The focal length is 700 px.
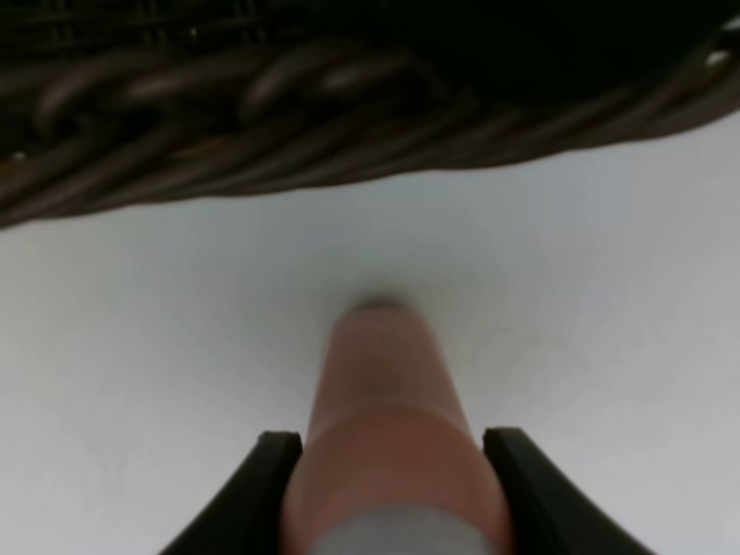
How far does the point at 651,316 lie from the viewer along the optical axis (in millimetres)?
179

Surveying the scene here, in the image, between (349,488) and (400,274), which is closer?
(349,488)

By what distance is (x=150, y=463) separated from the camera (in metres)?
0.18

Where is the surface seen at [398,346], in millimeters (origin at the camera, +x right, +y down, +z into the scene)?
(5, 13, 147)

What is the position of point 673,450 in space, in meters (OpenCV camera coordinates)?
(0.077, 0.044, 0.184)

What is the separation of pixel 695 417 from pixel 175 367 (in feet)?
0.44

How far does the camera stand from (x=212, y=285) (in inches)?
6.84

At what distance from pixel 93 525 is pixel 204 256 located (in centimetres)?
7.5

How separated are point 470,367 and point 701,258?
6.4 cm

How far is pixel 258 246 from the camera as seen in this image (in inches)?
6.81

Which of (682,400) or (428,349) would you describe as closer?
(428,349)

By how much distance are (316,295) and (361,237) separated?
0.02 meters

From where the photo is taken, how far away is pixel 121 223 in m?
0.17

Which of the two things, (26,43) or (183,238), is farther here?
(183,238)

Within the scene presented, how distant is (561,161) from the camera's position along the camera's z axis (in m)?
0.17

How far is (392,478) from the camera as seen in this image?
90 mm

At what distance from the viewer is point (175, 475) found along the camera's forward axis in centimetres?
17.9

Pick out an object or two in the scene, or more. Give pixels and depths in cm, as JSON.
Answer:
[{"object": "bottle", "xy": [387, 428], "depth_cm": 9.9}]
